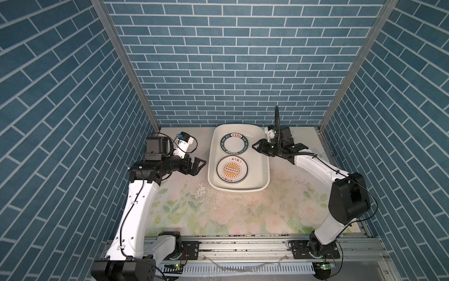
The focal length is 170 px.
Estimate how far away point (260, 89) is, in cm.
103.8
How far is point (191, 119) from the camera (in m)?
1.230
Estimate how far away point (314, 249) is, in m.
0.664
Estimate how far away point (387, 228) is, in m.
0.742
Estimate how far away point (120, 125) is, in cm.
86.6
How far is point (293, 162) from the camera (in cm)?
65.6
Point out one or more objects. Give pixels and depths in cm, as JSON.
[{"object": "aluminium mounting rail", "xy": [223, 251], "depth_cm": 76.4}]
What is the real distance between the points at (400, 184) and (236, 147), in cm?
78.0
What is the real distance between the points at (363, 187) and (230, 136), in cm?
80.1
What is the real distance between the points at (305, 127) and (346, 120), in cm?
28.1
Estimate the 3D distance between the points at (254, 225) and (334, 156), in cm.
72.0
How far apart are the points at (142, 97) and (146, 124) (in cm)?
18.4
